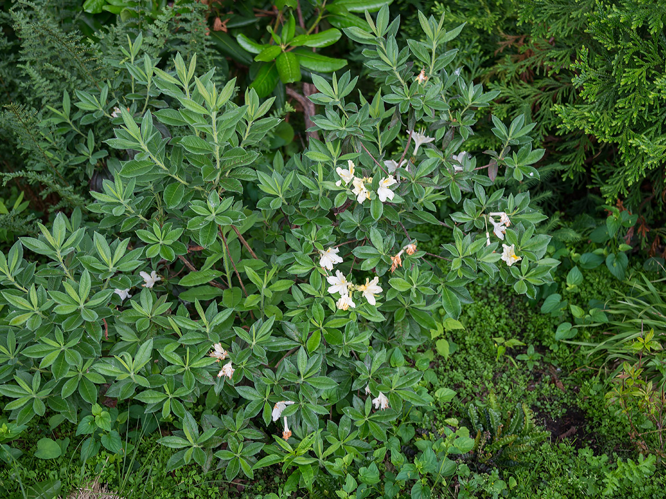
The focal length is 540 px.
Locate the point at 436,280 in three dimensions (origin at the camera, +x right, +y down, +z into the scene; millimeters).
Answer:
(408, 124, 2149)

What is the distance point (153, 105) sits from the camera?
232 centimetres

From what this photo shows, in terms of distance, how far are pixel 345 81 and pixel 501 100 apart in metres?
1.38

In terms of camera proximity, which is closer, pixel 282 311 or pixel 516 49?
pixel 282 311

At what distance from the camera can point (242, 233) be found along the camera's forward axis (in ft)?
8.33

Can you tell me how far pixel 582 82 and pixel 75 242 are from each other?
234 cm

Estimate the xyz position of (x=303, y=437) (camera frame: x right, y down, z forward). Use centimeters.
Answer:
(-11, 71, 206)

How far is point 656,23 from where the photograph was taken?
90.8 inches

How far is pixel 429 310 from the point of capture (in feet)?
7.40

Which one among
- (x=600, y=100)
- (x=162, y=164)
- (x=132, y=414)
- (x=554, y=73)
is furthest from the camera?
(x=554, y=73)

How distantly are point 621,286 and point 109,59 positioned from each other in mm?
2809

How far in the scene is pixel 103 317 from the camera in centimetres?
190

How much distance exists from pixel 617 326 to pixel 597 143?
111 cm

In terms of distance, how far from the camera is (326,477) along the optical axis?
6.78ft

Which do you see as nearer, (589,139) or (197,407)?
(197,407)

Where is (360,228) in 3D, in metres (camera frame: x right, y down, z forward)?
(0.11, -0.08, 2.13)

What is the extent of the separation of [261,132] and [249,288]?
2.31ft

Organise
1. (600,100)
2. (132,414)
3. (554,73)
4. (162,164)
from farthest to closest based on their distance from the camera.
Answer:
(554,73) → (600,100) → (132,414) → (162,164)

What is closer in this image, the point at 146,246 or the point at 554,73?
the point at 146,246

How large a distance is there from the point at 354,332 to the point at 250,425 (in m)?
0.66

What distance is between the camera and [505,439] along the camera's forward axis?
223cm

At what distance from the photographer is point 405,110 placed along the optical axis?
6.70 ft

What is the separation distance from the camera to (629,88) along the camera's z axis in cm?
249
